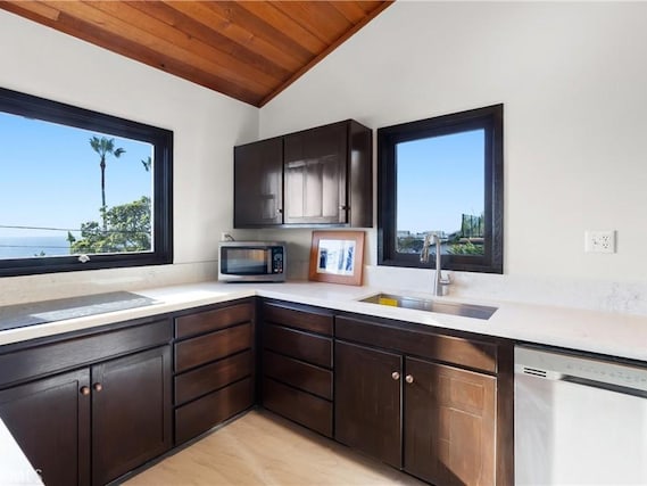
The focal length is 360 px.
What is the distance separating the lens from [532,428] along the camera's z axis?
1408 mm

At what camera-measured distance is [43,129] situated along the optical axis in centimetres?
197

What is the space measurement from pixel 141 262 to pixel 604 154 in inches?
105

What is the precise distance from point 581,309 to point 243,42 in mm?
2463

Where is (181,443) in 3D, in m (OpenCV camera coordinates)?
(-0.77, 1.09, 1.92)

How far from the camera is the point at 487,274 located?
2.05 m

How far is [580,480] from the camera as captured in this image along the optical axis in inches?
51.8

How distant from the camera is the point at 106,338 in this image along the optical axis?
161 centimetres

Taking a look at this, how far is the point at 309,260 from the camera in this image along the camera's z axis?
2.78m

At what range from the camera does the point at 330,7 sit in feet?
7.41

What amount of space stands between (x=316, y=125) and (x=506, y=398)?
2.12 m

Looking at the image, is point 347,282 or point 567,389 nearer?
point 567,389

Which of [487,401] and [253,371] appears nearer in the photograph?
[487,401]

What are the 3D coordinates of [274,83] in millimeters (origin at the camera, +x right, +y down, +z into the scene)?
(-395, -1272, 2861)

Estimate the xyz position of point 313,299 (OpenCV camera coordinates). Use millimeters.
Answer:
(-61, 322, 2036)

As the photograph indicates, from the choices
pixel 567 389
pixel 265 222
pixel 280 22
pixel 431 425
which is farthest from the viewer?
pixel 265 222

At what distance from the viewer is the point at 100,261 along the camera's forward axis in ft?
7.10

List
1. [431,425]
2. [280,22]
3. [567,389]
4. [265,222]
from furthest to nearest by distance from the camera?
[265,222] > [280,22] > [431,425] > [567,389]

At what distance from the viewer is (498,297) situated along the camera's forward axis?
2018 millimetres

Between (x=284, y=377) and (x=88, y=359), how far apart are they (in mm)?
1080

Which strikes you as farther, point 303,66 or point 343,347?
point 303,66

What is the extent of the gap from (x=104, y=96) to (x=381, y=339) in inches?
84.2

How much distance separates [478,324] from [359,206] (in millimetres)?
1097
